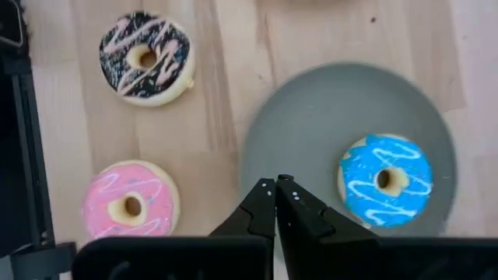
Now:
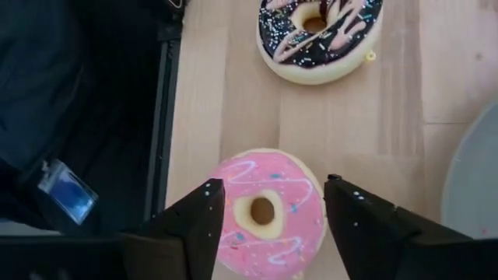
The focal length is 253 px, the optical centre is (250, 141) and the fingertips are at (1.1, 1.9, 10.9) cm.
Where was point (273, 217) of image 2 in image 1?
[141, 208]
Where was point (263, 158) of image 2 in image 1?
[123, 169]
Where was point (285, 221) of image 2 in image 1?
[147, 210]
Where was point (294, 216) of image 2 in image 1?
[152, 205]
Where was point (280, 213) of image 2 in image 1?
[143, 205]
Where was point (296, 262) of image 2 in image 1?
[159, 233]
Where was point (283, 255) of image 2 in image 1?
[150, 232]
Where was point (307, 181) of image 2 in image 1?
[157, 180]
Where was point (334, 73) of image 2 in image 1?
[166, 98]
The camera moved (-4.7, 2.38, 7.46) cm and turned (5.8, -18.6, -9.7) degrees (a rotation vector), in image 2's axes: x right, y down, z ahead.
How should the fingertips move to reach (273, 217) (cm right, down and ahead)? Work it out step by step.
In image 1: (141, 208)
Lens distortion: small
Corrected for the turn = (141, 208) rotated by (-5.8, 18.6, 9.7) degrees = (216, 217)
Shift in x = 216 - 273 = -57 px
Pixels from centre = 216 - 250 = -34 px
Depth = (focal length × move right - pixels from centre × move ahead) / shift = (253 × (-4.7) - (-34) × 7.46) / (-57) = (-1189.1 - (-253.64)) / (-57) = -935.46 / (-57) = 16.4 cm
Right of the camera = (x - centre x) × depth / focal length = (273 - 250) × 16.4 / 253 = 1.5 cm
Down from the camera = (y - centre y) × depth / focal length = (217 - 141) × 16.4 / 253 = 4.9 cm
From the fingertips = (right, down, depth) - fingertips = (1.5, 4.9, 16.4) - (1.1, 1.9, 10.9) = (0.4, 3.0, 5.5) cm
Is that point where the fingertips would close? no
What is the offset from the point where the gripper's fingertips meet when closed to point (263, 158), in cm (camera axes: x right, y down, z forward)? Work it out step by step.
In image 1: (123, 169)
Lens distortion: small
Corrected for the turn = (123, 169) rotated by (-5.8, 18.6, 9.7) degrees = (208, 178)
Shift in x = 208 - 263 = -55 px
Pixels from centre = 208 - 250 = -42 px
Depth = (focal length × move right - pixels from centre × move ahead) / shift = (253 × (-4.7) - (-42) × 7.46) / (-55) = (-1189.1 - (-313.32)) / (-55) = -875.78 / (-55) = 15.9 cm
Right of the camera = (x - centre x) × depth / focal length = (263 - 250) × 15.9 / 253 = 0.8 cm
Down from the camera = (y - centre y) × depth / focal length = (158 - 141) × 15.9 / 253 = 1.1 cm
From the fingertips = (right, down, depth) - fingertips = (0.8, 1.1, 15.9) - (1.1, 1.9, 10.9) = (-0.3, -0.8, 5.0) cm
Is that point where the fingertips would close? no
